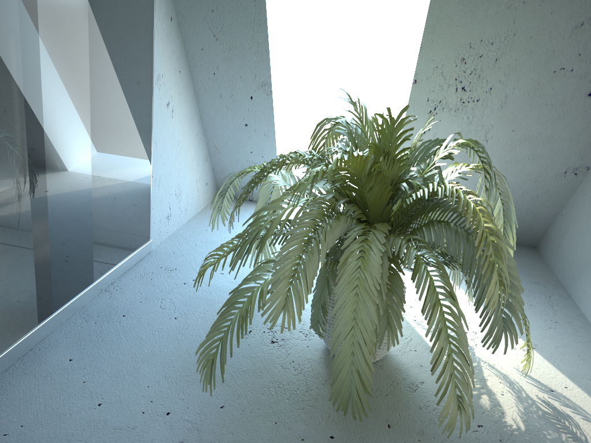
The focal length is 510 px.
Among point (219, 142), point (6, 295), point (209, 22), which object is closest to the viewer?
point (6, 295)

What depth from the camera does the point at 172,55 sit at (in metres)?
2.33

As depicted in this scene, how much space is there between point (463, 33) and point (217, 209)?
1219 millimetres

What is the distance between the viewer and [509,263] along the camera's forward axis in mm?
1373

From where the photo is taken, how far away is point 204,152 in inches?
117

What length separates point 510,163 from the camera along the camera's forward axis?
8.51 ft

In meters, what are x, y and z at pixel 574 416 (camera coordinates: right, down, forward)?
(0.88, 0.62, 1.62)

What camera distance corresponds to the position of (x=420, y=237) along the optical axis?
58.2 inches

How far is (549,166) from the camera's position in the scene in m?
2.56

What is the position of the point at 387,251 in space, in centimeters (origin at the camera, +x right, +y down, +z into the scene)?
(26, 8, 145)

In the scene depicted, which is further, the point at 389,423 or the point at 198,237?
the point at 198,237

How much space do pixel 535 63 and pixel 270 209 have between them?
137 centimetres

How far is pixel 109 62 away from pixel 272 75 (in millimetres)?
879

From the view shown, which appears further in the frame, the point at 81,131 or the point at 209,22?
the point at 209,22

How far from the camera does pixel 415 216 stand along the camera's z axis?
1569 millimetres

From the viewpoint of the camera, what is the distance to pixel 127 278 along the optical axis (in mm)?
2159

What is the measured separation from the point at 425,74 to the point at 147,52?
119 centimetres

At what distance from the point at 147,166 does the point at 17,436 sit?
124 cm

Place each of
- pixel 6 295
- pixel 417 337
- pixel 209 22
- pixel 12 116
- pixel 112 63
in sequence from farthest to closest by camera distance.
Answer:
pixel 209 22 > pixel 417 337 > pixel 112 63 > pixel 6 295 > pixel 12 116

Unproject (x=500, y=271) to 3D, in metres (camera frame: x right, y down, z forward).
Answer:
(0.52, 0.13, 1.30)

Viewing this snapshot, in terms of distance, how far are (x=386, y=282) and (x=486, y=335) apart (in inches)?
12.1

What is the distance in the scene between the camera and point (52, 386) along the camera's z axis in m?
1.49

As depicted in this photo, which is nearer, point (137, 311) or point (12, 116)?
point (12, 116)
